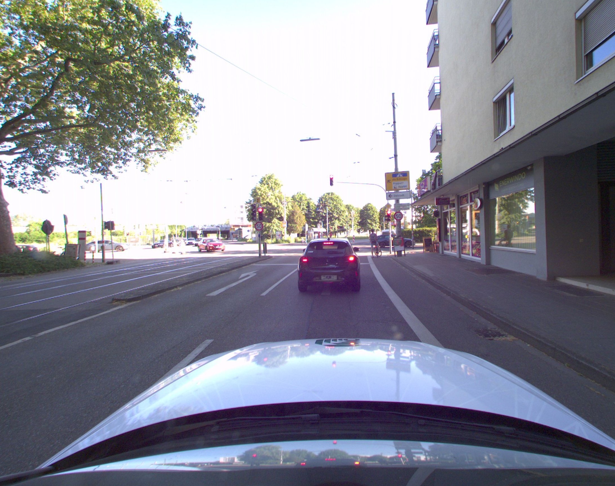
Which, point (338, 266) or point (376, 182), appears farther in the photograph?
point (376, 182)

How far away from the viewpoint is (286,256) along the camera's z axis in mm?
20072

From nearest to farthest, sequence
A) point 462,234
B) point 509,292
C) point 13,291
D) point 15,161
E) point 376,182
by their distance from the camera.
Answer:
point 509,292 < point 13,291 < point 462,234 < point 376,182 < point 15,161

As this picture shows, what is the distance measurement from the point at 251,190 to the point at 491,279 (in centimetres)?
5580

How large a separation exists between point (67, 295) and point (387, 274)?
965 centimetres

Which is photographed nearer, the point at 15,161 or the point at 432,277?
the point at 432,277

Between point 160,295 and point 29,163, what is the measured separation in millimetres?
18283

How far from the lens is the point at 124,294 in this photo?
25.9 ft

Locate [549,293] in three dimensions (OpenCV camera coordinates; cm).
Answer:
(507, 105, 526)

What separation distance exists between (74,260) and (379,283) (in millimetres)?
18233

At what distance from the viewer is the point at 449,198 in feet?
47.1

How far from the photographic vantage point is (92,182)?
2214 centimetres

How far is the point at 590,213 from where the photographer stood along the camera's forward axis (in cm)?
621

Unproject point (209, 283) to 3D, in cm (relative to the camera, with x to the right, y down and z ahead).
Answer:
(-309, 128, 918)

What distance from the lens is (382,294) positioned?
6796mm

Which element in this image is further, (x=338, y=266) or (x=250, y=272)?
(x=250, y=272)

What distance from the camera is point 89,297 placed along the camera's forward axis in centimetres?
769

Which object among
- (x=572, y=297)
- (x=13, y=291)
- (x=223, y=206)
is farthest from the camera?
(x=223, y=206)

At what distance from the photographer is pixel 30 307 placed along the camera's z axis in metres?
6.85

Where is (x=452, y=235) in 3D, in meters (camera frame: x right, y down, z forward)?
(8.09, -0.43, 14.42)

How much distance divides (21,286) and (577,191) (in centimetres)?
1714

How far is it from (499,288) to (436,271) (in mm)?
3224

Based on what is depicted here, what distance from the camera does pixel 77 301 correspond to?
7.38 meters
